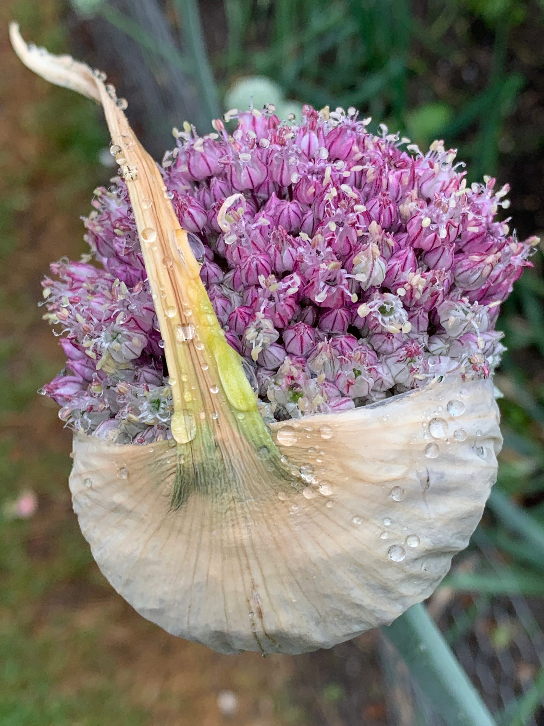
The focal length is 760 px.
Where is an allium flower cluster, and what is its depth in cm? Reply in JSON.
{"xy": [294, 273], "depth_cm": 9.4}
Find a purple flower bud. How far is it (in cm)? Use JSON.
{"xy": [473, 269], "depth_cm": 10.2}
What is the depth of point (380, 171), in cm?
10.3
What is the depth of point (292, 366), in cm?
9.1
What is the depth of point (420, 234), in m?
0.099
